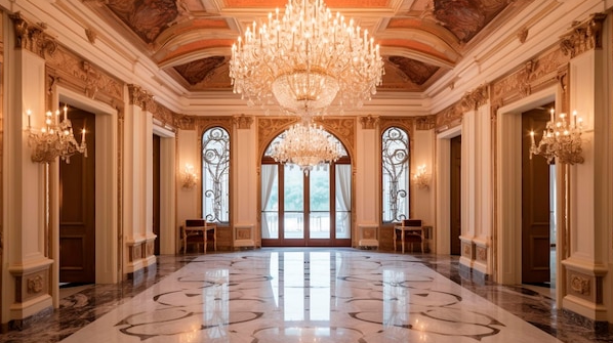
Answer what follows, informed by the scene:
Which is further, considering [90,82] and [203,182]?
[203,182]

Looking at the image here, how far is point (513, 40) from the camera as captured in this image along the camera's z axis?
24.1ft

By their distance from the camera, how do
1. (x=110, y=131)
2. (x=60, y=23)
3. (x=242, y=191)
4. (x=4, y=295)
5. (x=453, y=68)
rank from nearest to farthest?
(x=4, y=295), (x=60, y=23), (x=110, y=131), (x=453, y=68), (x=242, y=191)

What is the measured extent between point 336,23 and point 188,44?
4700 mm

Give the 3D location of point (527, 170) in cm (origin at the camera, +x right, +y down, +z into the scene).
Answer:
(364, -2, 792)

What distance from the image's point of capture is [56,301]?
6053mm

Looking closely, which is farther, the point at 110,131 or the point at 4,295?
the point at 110,131

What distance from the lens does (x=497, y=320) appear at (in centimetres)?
553

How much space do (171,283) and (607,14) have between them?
7056 millimetres

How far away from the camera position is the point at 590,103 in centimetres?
533

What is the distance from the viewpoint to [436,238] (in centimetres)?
1208

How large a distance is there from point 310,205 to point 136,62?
6.29 meters

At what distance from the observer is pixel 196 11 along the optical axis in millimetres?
7710

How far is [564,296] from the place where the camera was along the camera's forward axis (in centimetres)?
583

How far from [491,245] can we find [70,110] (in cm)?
724

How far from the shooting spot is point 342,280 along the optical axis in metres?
8.11

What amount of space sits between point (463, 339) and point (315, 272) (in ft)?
14.0

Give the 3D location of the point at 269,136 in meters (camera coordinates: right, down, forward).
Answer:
(-1.01, -0.94, 12.89)

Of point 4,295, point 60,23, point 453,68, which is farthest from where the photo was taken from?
point 453,68

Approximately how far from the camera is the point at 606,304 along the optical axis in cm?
513

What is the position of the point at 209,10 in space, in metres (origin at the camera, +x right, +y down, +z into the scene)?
(-1.53, -2.55, 7.61)

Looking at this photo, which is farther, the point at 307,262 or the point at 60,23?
the point at 307,262

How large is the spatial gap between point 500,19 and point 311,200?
290 inches
